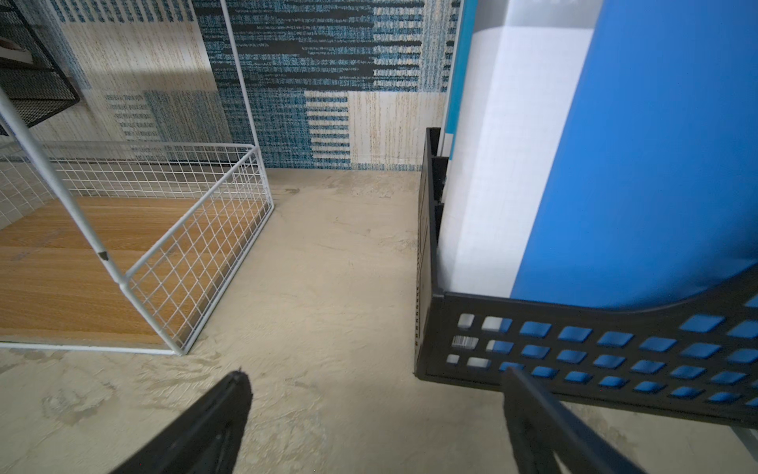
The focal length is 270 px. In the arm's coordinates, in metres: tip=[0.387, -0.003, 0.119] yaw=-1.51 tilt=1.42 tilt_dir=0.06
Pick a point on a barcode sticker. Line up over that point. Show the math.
Barcode sticker: at (465, 341)
Where the gripper would land: below the picture
Gap right in the picture ≈ 0.058 m
Gap up in the picture ≈ 0.055 m
Picture right, in the arm's axes = (cos(yaw), sin(yaw)) = (cos(-1.51), sin(-1.51)) = (0.061, -0.998)
Picture up, in the arm's axes = (-sin(yaw), cos(yaw)) = (0.998, 0.061)
Move = gap right · picture right + gap up · picture up = 0.058 · (0.061, -0.998) + 0.055 · (0.998, 0.061) = (0.058, -0.055) m
Target = tip + move = (0.387, -0.003) + (0.058, -0.055) = (0.445, -0.058) m
Length of the move = √(0.058² + (-0.055)²) = 0.080 m
Lined up to begin with (within 0.02 m)? 0.080 ≥ 0.02, so no
